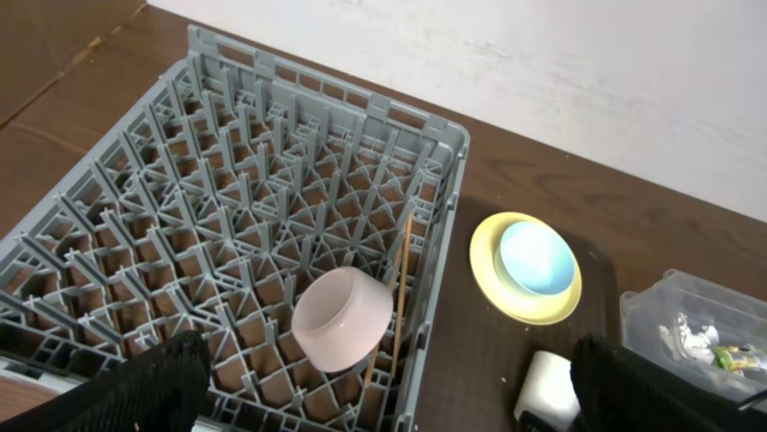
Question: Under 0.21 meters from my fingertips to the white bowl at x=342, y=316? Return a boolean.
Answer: False

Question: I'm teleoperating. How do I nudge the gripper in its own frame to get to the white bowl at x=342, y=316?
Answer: 0.043 meters left, then 0.192 meters down, then 0.239 meters forward

